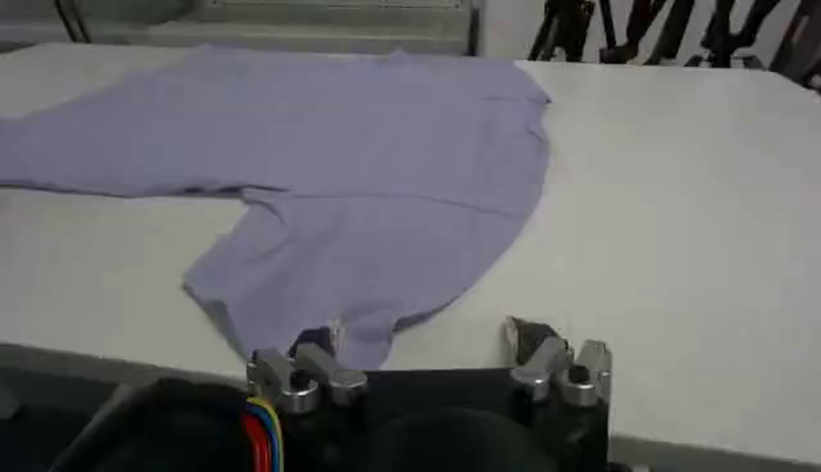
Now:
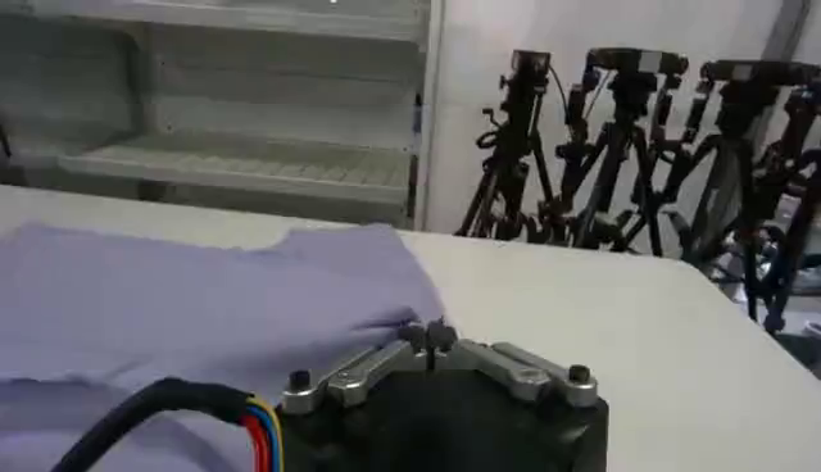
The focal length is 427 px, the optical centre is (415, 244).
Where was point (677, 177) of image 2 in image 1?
[758, 15]
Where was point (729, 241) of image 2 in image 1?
[811, 81]
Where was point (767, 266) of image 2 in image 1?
out of view
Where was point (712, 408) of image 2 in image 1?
[790, 165]
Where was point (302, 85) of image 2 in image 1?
out of view
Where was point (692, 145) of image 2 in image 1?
out of view
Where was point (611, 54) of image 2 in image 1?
out of view
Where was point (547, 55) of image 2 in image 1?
out of view
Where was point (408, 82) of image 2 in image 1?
out of view
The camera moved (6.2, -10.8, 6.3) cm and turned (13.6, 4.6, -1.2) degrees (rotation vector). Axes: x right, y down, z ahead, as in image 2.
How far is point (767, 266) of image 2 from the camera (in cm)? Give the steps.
Same point in image 1: out of view, so can't triangulate
Depth: about 113.2 cm
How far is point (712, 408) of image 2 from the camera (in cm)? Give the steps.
Same point in image 1: (790, 165)
Lens distortion: small
With the camera's turn undone = (790, 165) rotated by (-13.6, -4.6, 1.2) degrees = (729, 276)
Shift in y = 276 - 408 = -132 px
Pixels from centre = 276 - 244 = 32 px
Depth = (focal length * move down - pixels from centre * move ahead) / shift = (427 * (-10.8) - 32 * 6.3) / (-132) = (-4611.6 - 201.6) / (-132) = -4813.2 / (-132) = 36.5 cm
